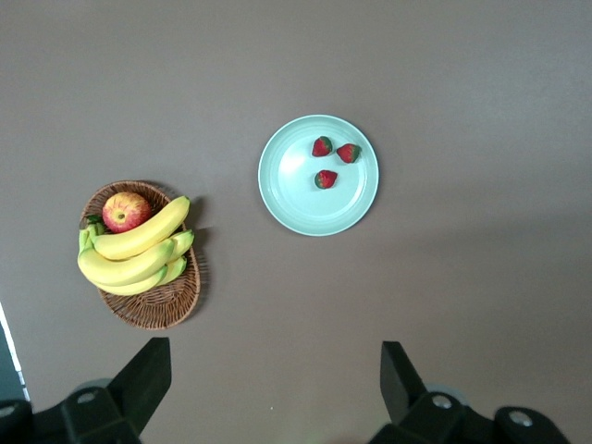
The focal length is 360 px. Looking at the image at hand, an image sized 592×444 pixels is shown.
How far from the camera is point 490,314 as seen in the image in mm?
621

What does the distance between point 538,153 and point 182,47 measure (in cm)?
61.3

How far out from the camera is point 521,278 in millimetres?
605

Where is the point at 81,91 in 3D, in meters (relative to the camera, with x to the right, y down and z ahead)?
(-0.390, -0.242, 0.638)

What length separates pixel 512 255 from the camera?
600 mm

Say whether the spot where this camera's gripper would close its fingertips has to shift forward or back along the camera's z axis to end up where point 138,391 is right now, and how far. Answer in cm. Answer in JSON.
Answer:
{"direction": "back", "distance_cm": 4.4}

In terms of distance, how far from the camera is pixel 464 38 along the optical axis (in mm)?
555

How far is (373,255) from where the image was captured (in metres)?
0.627

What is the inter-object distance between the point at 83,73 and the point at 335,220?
0.517 meters

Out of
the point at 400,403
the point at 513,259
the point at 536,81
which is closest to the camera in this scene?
the point at 400,403

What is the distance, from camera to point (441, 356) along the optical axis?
0.643 metres

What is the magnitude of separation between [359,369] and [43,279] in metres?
0.646

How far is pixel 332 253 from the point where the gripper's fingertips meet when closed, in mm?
476

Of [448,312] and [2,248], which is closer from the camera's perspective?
[448,312]

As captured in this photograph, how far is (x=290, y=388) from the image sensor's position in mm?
689

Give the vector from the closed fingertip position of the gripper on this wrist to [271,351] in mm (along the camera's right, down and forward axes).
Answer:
(-42, 177, 517)

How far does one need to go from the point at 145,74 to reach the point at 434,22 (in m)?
0.487

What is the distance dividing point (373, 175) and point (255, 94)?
9.45 inches

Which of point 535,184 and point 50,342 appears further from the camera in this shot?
point 50,342

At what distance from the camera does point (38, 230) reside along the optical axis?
27.38 inches

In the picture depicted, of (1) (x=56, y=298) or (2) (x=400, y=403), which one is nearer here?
(2) (x=400, y=403)

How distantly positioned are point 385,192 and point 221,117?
31.0 centimetres

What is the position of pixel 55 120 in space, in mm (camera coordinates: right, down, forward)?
(-447, -194, 653)

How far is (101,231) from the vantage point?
0.618 metres

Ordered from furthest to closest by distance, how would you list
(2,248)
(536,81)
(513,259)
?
(2,248), (513,259), (536,81)

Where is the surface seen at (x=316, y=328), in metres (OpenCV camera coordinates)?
(0.033, 0.190, 0.662)

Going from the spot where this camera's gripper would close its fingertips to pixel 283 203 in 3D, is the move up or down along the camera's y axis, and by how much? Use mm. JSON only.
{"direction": "up", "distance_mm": 100}
